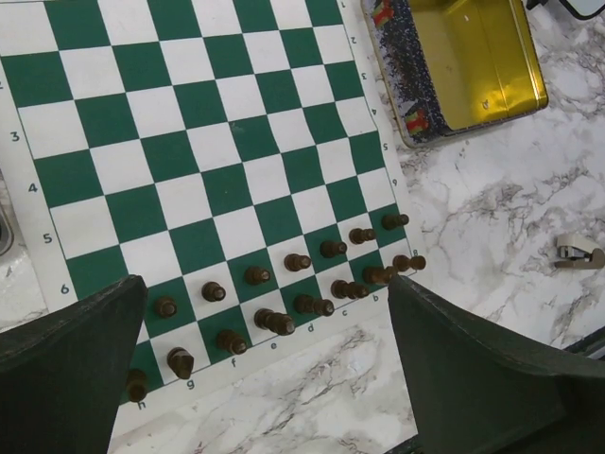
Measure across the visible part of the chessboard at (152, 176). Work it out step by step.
Physical span ≈ 33.2 cm
Endpoints: (18, 222), (379, 101)
Span in pixels = √((379 − 18)² + (222 − 101)²) = 381 px
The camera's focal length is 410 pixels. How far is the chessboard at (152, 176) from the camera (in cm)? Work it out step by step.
Depth = focal length × physical span / span in pixels = 410 × 33.2 / 381 = 35.7 cm
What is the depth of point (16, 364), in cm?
7.7
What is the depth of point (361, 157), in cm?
39.8
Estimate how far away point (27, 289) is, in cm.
27.6
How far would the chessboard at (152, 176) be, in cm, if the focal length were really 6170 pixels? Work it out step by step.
Depth = focal length × physical span / span in pixels = 6170 × 33.2 / 381 = 537.6 cm
